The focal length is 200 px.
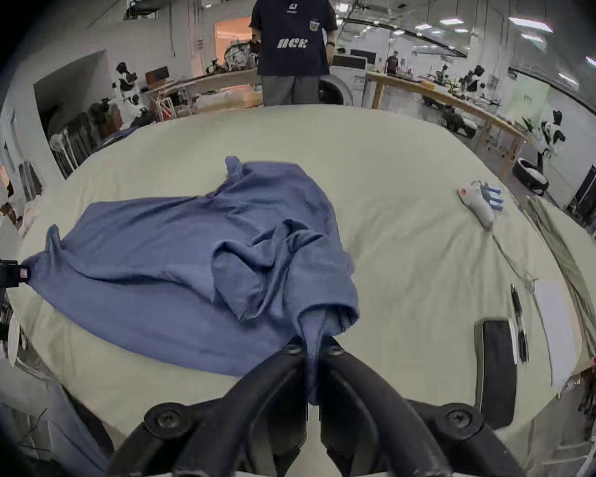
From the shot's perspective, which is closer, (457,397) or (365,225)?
(457,397)

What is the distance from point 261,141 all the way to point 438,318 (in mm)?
552

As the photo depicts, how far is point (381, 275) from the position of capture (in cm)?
24.5

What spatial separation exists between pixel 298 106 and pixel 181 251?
817mm

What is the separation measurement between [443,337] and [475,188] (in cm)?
37.2

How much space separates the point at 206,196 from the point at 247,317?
0.257 metres

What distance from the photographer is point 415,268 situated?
0.248m

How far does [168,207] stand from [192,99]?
1.807m

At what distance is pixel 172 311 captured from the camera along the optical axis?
210 millimetres

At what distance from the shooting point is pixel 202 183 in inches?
15.35

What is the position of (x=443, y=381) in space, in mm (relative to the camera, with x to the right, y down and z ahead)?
(163, 161, 149)

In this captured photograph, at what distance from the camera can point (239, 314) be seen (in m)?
0.178

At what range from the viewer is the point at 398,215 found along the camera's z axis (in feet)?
1.042

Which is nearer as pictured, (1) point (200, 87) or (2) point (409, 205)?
(2) point (409, 205)

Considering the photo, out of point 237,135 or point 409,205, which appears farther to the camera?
point 237,135

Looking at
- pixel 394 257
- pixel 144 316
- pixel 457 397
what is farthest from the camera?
pixel 394 257

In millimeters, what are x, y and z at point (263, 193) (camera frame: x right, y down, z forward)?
(-58, -75, 330)

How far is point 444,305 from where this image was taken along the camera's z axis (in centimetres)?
20.9

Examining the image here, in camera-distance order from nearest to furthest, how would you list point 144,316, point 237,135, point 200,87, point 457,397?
point 457,397 < point 144,316 < point 237,135 < point 200,87

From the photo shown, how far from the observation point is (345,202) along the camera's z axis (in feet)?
1.111

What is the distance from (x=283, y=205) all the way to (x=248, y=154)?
0.235 m

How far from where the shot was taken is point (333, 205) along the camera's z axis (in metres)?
0.333

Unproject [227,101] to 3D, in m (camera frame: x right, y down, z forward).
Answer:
(-0.678, -1.294, 1.569)
